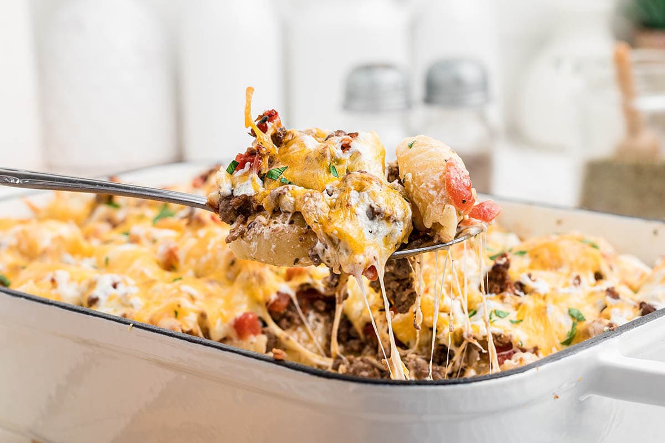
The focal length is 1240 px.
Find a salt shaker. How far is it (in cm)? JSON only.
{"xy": [459, 114], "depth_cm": 89.5}
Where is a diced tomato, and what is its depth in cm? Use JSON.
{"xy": [459, 186], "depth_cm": 50.6}
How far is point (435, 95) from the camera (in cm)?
85.4
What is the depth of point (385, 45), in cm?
101.3
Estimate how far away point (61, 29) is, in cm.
93.0
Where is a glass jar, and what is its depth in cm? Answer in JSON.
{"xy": [378, 103], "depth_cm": 84.2}
